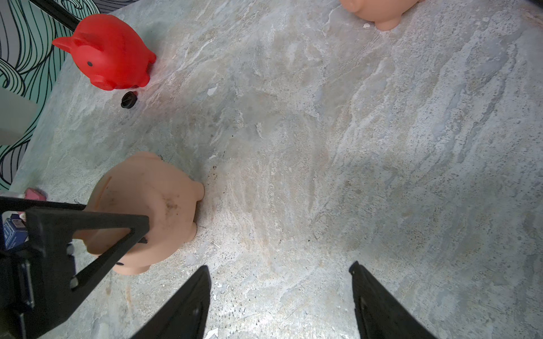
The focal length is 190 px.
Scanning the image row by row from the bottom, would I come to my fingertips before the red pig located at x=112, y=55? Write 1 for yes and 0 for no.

1.

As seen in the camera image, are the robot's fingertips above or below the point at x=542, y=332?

In the camera image, the robot's fingertips are above the point at x=542, y=332.

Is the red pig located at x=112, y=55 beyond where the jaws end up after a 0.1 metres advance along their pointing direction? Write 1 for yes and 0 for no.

1

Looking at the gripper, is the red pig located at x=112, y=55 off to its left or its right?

The red pig located at x=112, y=55? left.

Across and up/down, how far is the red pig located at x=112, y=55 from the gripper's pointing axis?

It's 0.280 metres to the left and 0.102 metres up.

